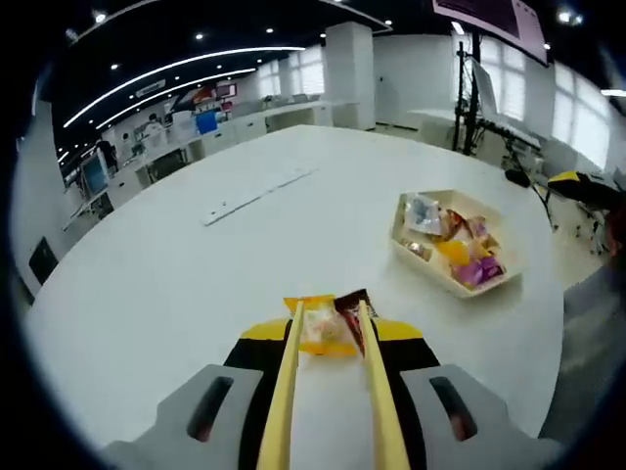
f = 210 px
Question: Work out how far the point at (250, 286) is from the camera's viewpoint. Measure in centimeters. Round it. Write numbers in words.
Answer: Twenty-three centimetres.

Question: Which of these is closer to the viewer: the dark red packet located at (353, 303) or the cream tray located at (399, 246)?
Answer: The dark red packet.

Question: Let me know the depth of the point at (447, 385). Measure in centimeters. Round it. Write numbers in words.
Answer: Five centimetres.

Question: Determine the distance from the point at (250, 286) to the cream tray located at (399, 246). Measure in centimeters. Round it. Write numbers in words.
Answer: Eighteen centimetres.

Question: Is the long white strip located at (256, 195) more than 50 centimetres from where the picture was taken?
Answer: No.

Question: Given the yellow snack packet located at (321, 329) and the round white table located at (176, 285), return the one farther from the camera.
Answer: The round white table.

Question: distance camera the point at (379, 333)
Measure in centimeters. Round it. Write numbers in words.
Answer: Nine centimetres.

